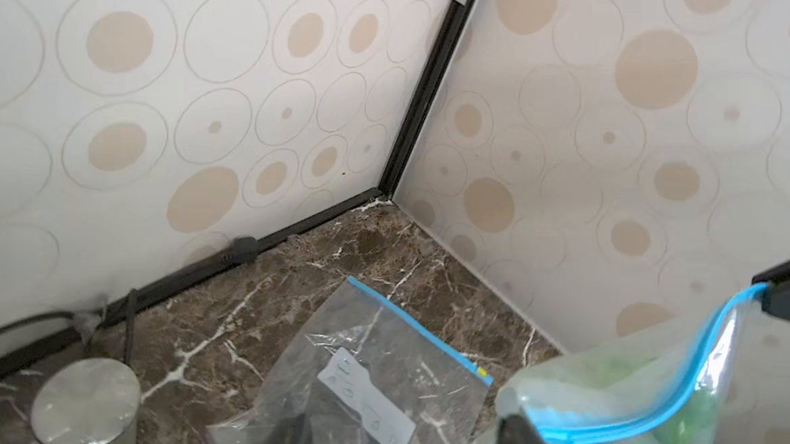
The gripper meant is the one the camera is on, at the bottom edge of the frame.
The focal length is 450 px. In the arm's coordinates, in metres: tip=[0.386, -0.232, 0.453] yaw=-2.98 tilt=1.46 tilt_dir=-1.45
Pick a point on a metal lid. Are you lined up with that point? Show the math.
Metal lid: pixel (87, 399)
Going straight down, the gripper lands: below the image
Offset right in the image ~ -0.148 m
Offset up in the image ~ 0.148 m
Image right, in the arm's axes = (cos(yaw), sin(yaw)) = (cos(-2.98), sin(-2.98)) = (-0.987, -0.161)
Image up, in the arm's axes = (-sin(yaw), cos(yaw)) = (0.161, -0.987)
Move = offset right * image right + offset up * image up = -0.148 * (-0.987, -0.161) + 0.148 * (0.161, -0.987) = (0.170, -0.122) m
Goal = tip + move = (0.386, -0.232) + (0.170, -0.122) = (0.556, -0.354) m
Distance to move = sqrt(0.170**2 + (-0.122)**2) = 0.209 m
Lined up (within 0.02 m)? 0.209 >= 0.02, so no
